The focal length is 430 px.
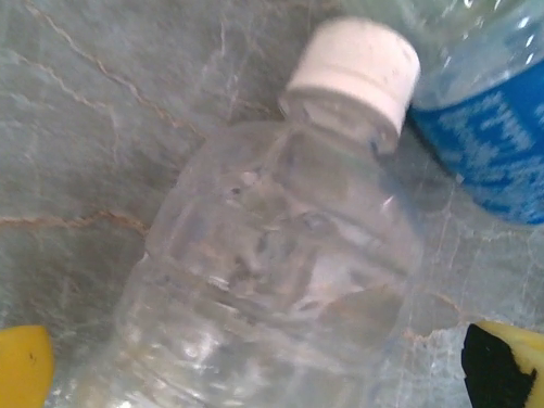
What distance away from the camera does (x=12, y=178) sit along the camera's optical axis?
11.4 centimetres

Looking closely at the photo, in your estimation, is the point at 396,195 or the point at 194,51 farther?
the point at 396,195

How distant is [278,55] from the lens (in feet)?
0.45

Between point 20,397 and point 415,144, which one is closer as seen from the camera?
point 20,397

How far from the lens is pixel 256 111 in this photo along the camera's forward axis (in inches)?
5.34

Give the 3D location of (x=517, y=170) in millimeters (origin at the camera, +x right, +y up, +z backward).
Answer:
(66, 9, -117)

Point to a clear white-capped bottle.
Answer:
[275, 263]

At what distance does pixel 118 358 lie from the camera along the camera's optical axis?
0.406 feet

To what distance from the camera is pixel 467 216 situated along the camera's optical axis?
16.4cm

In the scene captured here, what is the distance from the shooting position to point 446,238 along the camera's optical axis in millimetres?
161

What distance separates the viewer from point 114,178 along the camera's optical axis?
12.3 cm

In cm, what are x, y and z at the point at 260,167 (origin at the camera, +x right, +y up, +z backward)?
(-0.4, 1.1, -12.9)

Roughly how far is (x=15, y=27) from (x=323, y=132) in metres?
0.09

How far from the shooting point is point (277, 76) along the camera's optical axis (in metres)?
0.14

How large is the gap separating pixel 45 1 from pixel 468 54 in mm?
115

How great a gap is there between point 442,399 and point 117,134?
14.9 cm

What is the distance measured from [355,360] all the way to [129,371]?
0.246 feet

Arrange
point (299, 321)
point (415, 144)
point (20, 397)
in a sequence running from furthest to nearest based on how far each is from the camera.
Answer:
point (415, 144) → point (299, 321) → point (20, 397)
